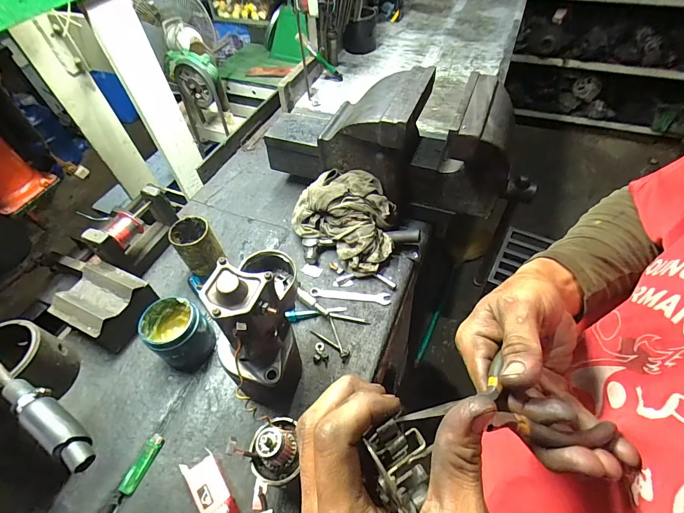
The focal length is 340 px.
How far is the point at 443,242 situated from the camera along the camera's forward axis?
173.4 centimetres

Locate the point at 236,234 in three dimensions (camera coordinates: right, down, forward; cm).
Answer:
(-25.2, -5.2, 81.5)

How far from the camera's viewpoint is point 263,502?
494 millimetres

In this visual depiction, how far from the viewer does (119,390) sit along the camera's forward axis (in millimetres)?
594

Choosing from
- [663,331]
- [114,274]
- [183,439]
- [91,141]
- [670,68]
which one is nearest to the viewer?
[663,331]

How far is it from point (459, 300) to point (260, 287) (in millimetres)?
1540

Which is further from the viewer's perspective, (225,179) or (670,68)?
(670,68)

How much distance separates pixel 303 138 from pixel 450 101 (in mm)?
558

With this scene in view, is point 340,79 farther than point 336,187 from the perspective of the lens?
Yes

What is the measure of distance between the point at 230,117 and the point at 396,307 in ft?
3.297

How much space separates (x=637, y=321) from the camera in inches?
9.58

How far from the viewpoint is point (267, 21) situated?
5.577 feet

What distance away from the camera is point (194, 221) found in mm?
689

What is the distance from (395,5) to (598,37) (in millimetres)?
1430

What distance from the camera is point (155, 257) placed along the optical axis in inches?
29.84

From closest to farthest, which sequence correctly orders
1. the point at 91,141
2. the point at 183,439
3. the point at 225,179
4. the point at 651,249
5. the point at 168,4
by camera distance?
the point at 651,249
the point at 183,439
the point at 225,179
the point at 91,141
the point at 168,4

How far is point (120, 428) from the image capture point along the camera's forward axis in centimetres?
55.6

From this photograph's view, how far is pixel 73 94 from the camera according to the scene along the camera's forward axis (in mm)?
953

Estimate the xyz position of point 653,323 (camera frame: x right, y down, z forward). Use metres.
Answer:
(0.210, 0.045, 0.231)

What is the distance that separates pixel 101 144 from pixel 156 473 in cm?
99.4

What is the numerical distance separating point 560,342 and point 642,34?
266.5cm

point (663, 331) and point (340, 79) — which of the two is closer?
point (663, 331)

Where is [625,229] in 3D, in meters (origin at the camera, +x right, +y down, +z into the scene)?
(0.281, -0.026, 0.339)
